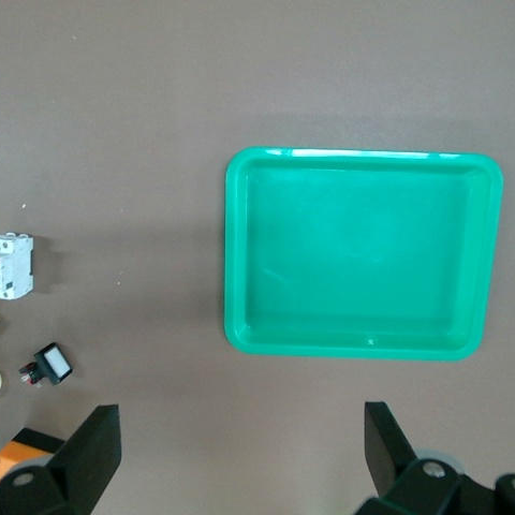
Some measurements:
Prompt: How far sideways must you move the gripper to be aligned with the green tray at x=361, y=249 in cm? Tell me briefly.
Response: Looks like 13.2 cm to the right.

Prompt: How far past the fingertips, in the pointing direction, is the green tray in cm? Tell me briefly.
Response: That'd be 37.9 cm.

